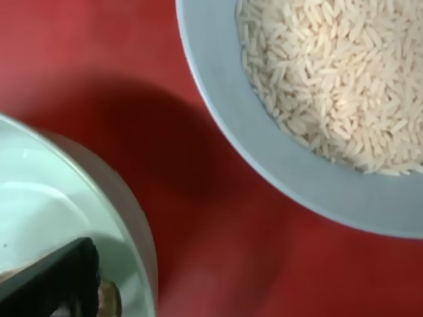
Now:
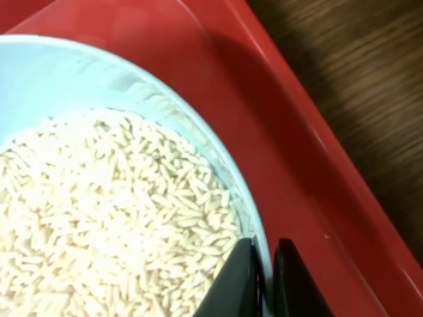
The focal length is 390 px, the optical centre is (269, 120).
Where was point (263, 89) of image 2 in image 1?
out of view
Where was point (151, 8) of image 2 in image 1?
out of view
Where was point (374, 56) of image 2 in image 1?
out of view
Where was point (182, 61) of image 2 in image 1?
out of view
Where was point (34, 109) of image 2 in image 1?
out of view
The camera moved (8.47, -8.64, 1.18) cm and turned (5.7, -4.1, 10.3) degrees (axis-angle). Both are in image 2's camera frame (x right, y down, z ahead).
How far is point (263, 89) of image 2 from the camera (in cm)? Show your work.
Same point in image 1: out of view, so can't triangulate
Estimated depth ≈ 12.1 cm
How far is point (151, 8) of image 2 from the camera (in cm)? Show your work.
Same point in image 1: out of view, so can't triangulate
Estimated depth ≈ 13.0 cm
